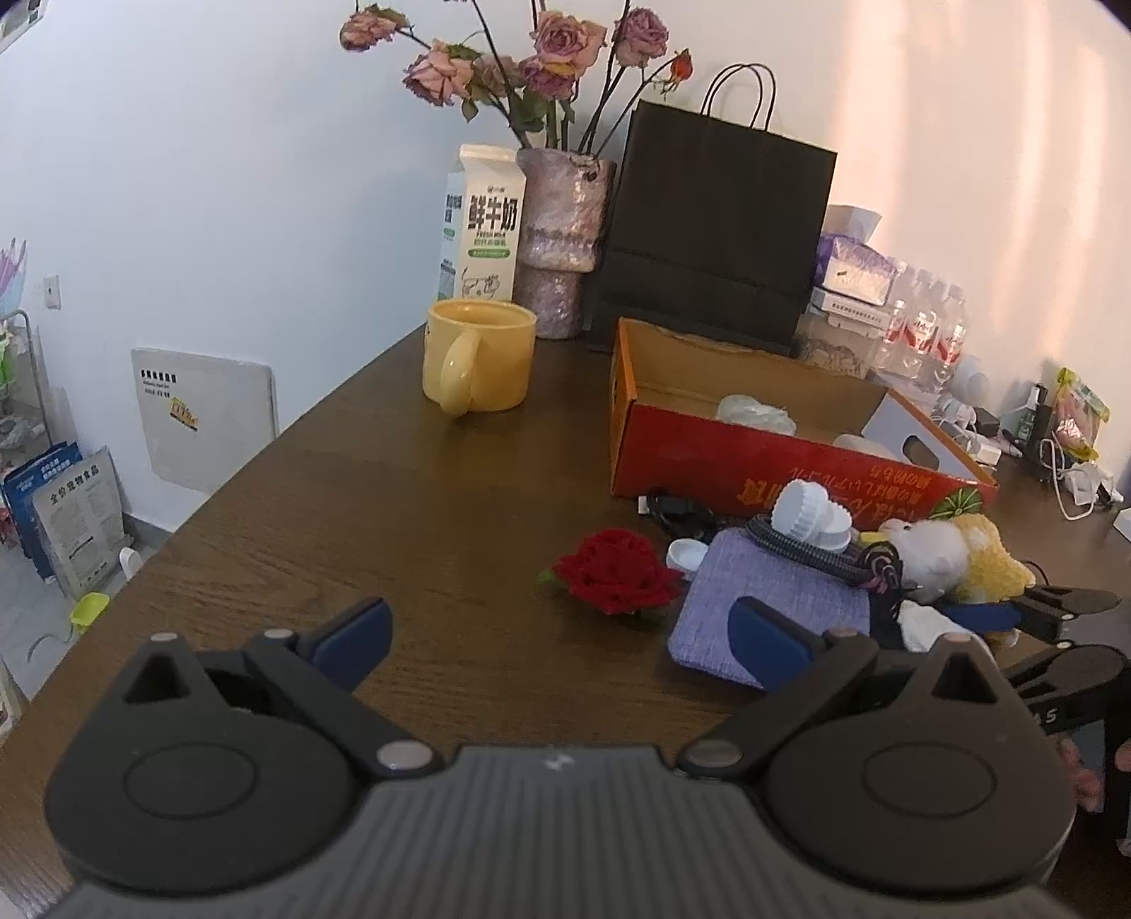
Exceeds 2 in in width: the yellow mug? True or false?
true

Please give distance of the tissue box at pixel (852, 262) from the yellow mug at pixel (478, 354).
18.5 in

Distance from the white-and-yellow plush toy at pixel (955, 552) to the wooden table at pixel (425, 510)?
13.8 in

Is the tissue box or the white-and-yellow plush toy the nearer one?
the white-and-yellow plush toy

